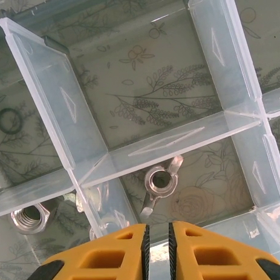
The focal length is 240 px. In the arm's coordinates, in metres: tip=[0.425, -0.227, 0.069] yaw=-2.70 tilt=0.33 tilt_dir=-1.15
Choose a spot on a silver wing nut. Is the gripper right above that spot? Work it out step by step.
Silver wing nut: at (158, 182)
Going straight down, the gripper lands at: (159, 193)
Offset right in the image ≈ 0.000 m
Offset up in the image ≈ 0.007 m
Image right, in the arm's axes = (cos(yaw), sin(yaw)) = (cos(-2.70), sin(-2.70)) = (-0.904, -0.427)
Image up, in the arm's axes = (-sin(yaw), cos(yaw)) = (0.427, -0.904)
Move = offset right × image right + offset up × image up = 0.000 × (-0.904, -0.427) + 0.007 × (0.427, -0.904) = (0.003, -0.006) m
New position = tip + move = (0.425, -0.227) + (0.003, -0.006) = (0.428, -0.233) m
Length of the move = √(0.003² + (-0.006)²) = 0.007 m
Lined up (within 0.02 m)? 0.007 < 0.02, so yes
